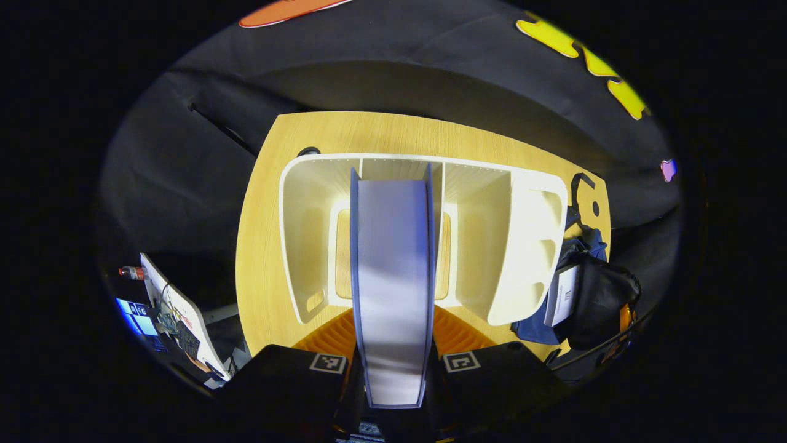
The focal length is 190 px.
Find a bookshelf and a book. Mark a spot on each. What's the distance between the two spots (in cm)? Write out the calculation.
Bookshelf: at (534, 246), depth ≈ 19.6 cm
Book: at (391, 277), depth ≈ 10.3 cm
Gap in the image plane ≈ 17.7 cm
Depth gap = 19.6 - 10.3 = 9.3 cm
Total distance = √(gap in the image plane² + depth gap²) = √(17.7² + 9.3²) = 20.0 cm
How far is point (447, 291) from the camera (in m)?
0.342
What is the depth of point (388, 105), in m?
0.356
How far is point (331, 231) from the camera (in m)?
0.334
